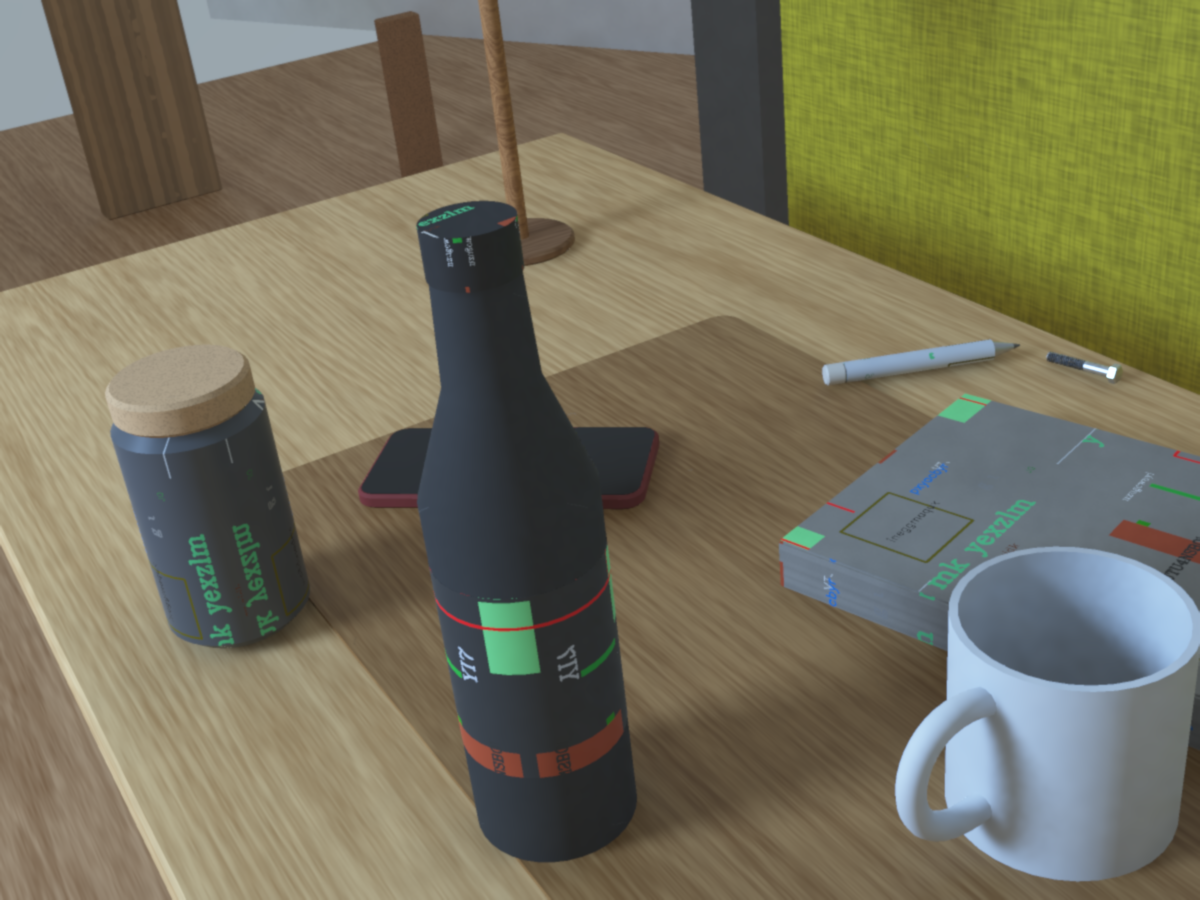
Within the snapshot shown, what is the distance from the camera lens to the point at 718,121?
9.728 ft

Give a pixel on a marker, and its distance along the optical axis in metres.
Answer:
[914, 361], 0.802 metres

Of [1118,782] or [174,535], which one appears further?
[174,535]

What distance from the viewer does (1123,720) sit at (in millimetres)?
449

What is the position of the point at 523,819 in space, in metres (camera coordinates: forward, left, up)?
(0.506, 0.027, -0.129)

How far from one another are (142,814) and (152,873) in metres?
1.221

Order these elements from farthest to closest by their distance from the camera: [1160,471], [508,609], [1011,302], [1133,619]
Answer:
1. [1011,302]
2. [1160,471]
3. [1133,619]
4. [508,609]

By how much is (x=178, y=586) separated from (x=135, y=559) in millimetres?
110

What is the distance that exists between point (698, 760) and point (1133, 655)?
0.163m

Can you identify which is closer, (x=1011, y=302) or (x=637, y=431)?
(x=637, y=431)

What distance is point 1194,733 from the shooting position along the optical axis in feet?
1.735

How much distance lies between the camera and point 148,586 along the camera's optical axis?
702 mm

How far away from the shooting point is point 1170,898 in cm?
47.3

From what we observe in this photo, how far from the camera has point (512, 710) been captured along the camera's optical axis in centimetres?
48.1

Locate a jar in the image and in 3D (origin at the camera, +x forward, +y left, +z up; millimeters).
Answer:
(208, 494), at (603, 163, -19)

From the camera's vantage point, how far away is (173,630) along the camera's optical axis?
0.650 meters

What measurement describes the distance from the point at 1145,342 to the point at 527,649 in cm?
79.6

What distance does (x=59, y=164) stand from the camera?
4228 millimetres

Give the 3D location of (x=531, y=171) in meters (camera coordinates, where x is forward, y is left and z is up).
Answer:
(1.186, 0.056, 0.228)
